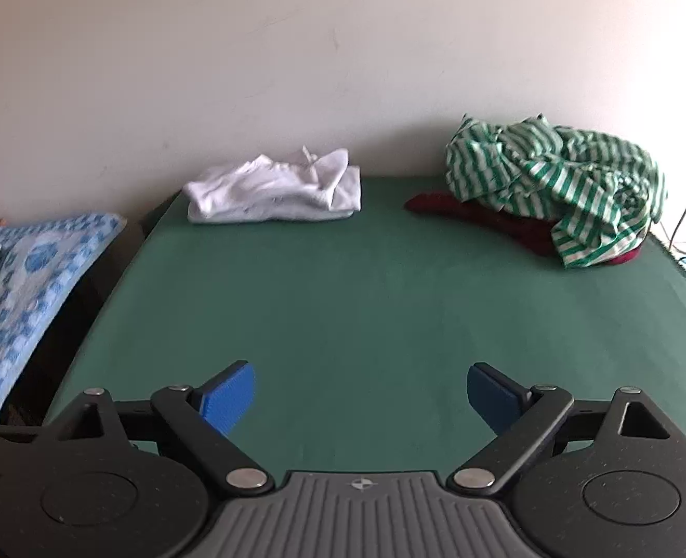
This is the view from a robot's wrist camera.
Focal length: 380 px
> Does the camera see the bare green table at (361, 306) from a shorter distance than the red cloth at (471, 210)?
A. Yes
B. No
A.
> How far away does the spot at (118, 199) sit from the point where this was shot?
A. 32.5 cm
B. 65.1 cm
B.
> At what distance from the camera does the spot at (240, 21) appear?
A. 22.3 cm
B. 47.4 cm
B.
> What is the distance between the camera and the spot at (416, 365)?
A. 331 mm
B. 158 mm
A.
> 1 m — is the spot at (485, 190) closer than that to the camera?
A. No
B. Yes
B.
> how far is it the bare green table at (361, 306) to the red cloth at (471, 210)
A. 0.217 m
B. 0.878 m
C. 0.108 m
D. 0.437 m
A.
